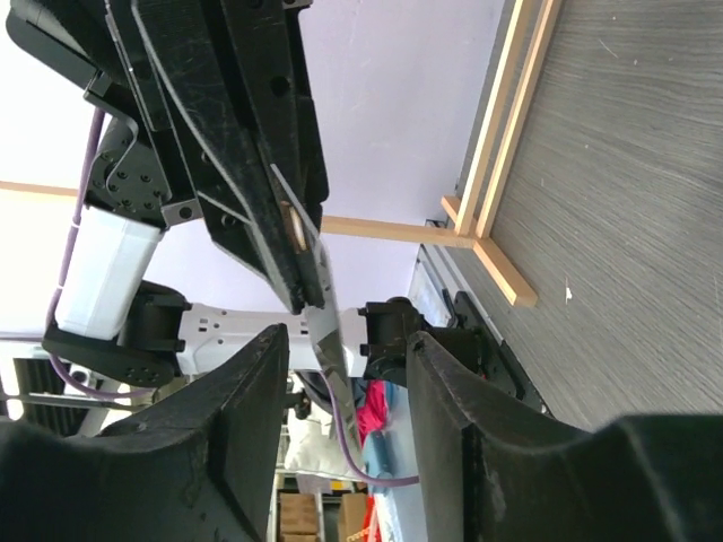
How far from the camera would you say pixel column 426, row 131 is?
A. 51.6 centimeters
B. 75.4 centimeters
B.
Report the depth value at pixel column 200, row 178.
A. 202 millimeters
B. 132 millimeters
A.
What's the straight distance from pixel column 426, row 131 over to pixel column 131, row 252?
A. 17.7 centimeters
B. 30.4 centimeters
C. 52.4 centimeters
C.
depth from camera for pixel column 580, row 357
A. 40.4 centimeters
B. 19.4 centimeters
A.
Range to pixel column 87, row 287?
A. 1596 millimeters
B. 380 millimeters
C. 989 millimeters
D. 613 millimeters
B.
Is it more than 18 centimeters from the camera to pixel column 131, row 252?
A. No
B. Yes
B.
